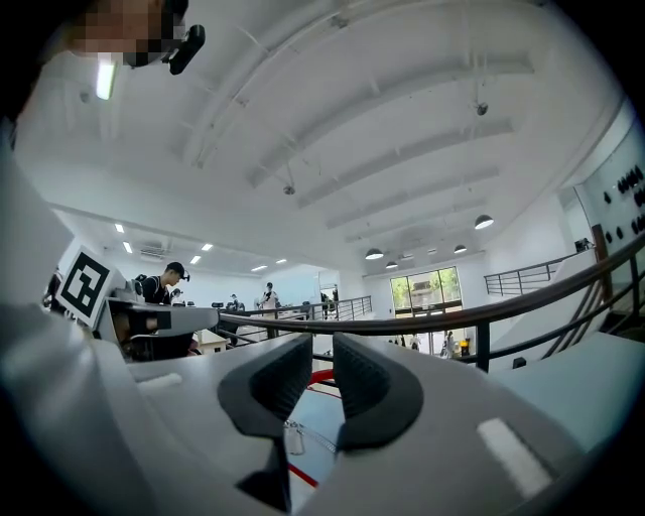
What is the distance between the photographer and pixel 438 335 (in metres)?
6.147

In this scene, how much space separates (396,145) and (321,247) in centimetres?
361.1

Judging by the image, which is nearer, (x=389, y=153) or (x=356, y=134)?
(x=356, y=134)

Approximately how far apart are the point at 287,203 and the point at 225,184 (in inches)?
69.01

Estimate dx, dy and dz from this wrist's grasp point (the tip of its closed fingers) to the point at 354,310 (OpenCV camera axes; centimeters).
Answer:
(141.4, 231.9, 630.6)

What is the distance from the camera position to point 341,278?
6.343 metres

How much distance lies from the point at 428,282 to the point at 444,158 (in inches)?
227.54

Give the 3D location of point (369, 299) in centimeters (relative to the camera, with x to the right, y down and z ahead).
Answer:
(241.6, 220.0, 747.5)

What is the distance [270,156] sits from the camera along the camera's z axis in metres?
2.574

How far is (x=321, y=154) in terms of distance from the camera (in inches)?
108.64

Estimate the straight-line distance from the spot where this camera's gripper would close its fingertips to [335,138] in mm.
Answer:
3212

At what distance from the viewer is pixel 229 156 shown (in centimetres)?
229.1

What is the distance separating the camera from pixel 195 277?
18.121 feet

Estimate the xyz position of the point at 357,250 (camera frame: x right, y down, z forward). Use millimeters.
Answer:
(1747, -323, 7474)

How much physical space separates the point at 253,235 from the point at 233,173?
1405 mm

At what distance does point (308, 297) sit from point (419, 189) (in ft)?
18.495

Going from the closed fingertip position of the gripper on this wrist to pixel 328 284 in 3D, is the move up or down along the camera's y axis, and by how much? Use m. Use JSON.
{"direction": "down", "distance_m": 1.146}

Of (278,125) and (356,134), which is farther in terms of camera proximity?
(356,134)

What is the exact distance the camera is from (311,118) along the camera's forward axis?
1.929 metres

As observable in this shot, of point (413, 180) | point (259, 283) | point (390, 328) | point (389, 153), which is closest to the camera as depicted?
point (390, 328)

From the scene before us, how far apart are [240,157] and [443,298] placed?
30.281 ft

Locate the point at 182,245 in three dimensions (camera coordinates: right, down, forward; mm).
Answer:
(-5609, -465, 4885)

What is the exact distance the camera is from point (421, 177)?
3.414 meters

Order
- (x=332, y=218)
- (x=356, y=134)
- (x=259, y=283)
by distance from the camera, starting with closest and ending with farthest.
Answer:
(x=356, y=134) → (x=332, y=218) → (x=259, y=283)

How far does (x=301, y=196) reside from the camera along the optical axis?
4.054 m

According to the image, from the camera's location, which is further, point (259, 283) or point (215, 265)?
point (259, 283)

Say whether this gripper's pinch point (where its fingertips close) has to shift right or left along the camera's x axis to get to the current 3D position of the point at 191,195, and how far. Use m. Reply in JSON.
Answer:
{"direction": "left", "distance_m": 2.294}
